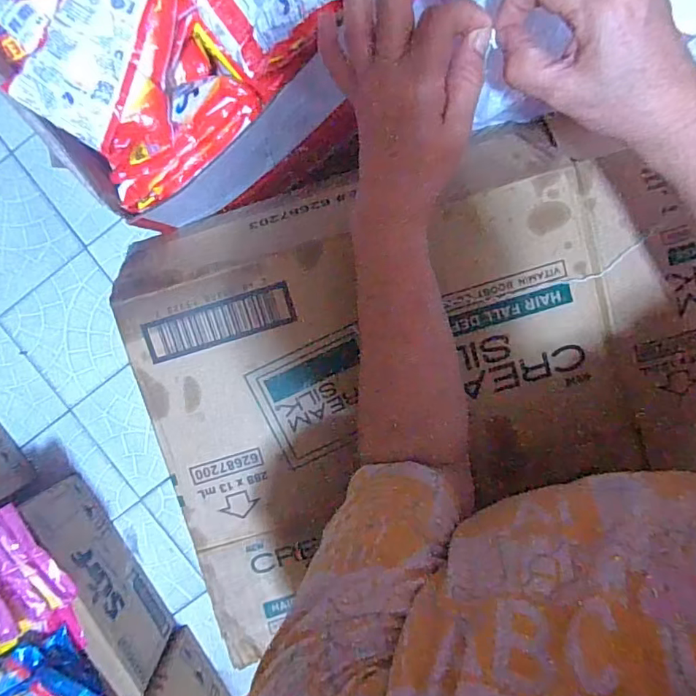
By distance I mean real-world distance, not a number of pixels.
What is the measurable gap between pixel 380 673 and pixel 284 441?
221 mm

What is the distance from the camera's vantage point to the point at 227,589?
1.448 feet

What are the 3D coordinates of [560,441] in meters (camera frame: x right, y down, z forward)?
(0.175, 0.077, 0.443)

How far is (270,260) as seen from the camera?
0.41 meters

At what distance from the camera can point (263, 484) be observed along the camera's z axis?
0.44m

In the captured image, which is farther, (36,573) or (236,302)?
(36,573)

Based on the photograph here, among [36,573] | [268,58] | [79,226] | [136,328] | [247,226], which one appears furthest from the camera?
[79,226]

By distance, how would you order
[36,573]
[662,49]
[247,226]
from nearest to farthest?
[662,49]
[247,226]
[36,573]

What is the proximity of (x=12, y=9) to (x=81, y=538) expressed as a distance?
73.0 cm

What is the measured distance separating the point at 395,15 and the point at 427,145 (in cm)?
7.1

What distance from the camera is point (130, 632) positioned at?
2.620ft

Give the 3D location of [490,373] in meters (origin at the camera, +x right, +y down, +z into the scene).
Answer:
(0.117, 0.020, 0.435)

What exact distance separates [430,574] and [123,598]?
0.73m

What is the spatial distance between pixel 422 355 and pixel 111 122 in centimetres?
28.2

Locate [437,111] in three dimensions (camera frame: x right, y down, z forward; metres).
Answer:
(0.051, -0.137, 0.294)

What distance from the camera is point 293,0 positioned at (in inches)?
14.10

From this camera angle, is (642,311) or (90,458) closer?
(642,311)

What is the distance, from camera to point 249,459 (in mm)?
434

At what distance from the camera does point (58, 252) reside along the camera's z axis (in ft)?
2.79

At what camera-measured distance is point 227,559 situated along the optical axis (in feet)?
1.45

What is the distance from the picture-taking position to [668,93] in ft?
0.89

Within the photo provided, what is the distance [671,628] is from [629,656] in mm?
24

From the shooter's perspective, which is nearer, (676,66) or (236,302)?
(676,66)
